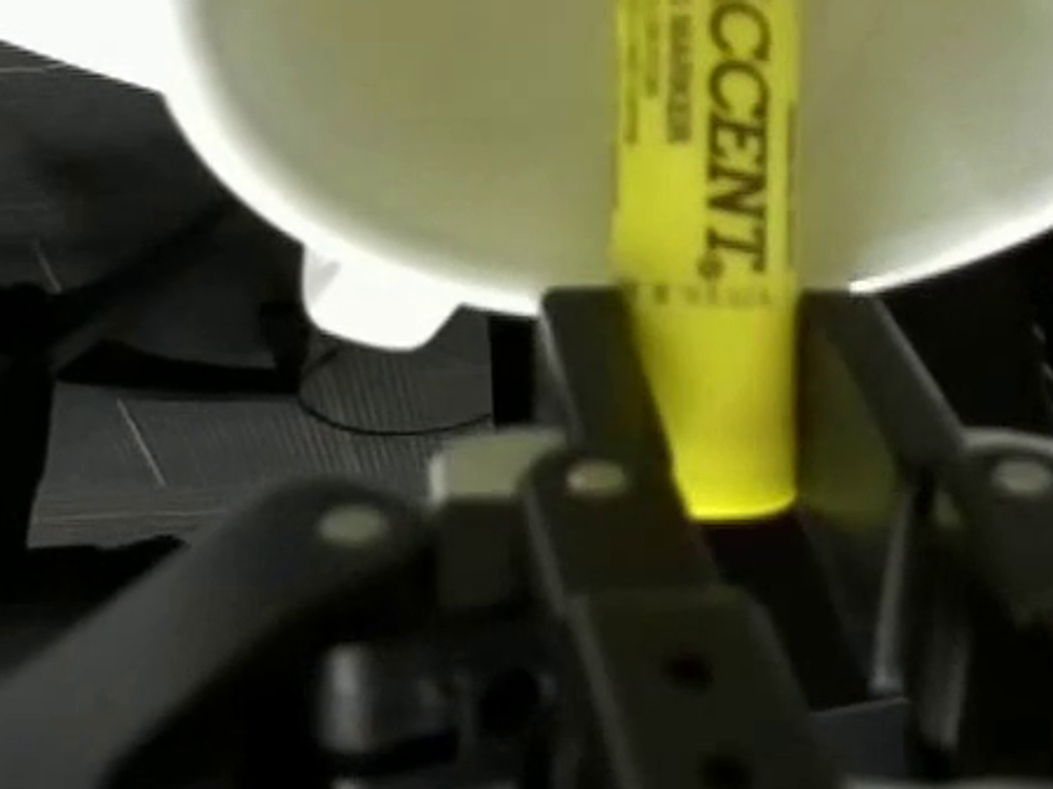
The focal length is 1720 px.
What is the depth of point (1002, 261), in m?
1.560
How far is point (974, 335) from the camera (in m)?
1.529
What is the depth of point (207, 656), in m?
0.104
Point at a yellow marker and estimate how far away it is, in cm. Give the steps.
Position in the image: (707, 3)
Endpoints: (616, 64), (799, 64)
Span in pixels = 799 - 616 = 183 px
Actual span ≈ 1.7 cm
Distance from the camera = focal length * actual span / span in pixels = 1720 * 1.7 / 183 = 16.0 cm
